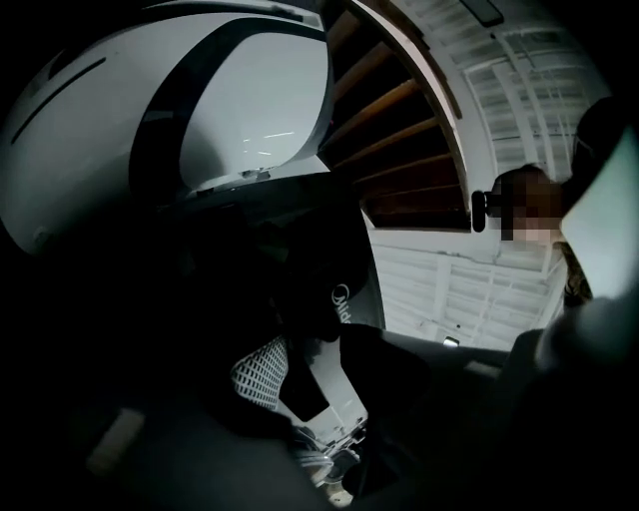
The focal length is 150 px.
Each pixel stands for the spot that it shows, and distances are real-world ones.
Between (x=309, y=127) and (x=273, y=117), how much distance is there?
9.4 centimetres

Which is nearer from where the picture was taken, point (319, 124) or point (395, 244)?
point (319, 124)

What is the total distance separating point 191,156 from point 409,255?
2.330 meters

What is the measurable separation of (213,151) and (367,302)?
336mm

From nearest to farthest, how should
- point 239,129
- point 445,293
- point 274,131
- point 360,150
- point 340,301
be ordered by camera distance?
point 340,301 → point 239,129 → point 274,131 → point 360,150 → point 445,293

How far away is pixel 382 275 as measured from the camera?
2.603 metres

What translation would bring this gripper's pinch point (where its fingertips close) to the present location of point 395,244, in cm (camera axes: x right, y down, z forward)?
(105.5, -18.9, 176.3)

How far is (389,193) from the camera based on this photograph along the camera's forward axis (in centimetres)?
149.5

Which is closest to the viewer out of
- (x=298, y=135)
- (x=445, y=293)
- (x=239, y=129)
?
(x=239, y=129)

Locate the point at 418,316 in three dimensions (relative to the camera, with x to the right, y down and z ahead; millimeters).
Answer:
(1736, 1063, 2159)

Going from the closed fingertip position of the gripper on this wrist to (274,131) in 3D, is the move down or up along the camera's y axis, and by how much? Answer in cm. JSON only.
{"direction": "up", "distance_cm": 30.4}

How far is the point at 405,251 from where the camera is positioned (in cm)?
178.0

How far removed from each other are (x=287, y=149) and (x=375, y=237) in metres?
2.037

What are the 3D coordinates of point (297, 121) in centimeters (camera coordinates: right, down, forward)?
(-4.0, -28.2, 25.8)

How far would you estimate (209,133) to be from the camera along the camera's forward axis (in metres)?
0.179

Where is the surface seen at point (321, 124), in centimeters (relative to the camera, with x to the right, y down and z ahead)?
(1.5, -32.1, 30.4)

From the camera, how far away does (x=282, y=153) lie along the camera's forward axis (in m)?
0.332

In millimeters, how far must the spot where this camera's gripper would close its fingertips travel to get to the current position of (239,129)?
328

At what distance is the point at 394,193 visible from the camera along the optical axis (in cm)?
144.9

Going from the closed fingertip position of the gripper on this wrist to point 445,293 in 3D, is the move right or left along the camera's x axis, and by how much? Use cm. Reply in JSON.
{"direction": "right", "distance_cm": 170.5}

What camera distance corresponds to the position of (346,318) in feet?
0.380

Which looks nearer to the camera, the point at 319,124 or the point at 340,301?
the point at 340,301

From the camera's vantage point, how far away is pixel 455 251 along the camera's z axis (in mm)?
1219

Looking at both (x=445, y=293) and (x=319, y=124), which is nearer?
(x=319, y=124)

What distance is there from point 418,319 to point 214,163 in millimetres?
3052

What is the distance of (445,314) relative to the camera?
5.586 ft

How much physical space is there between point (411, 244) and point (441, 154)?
109.0 cm
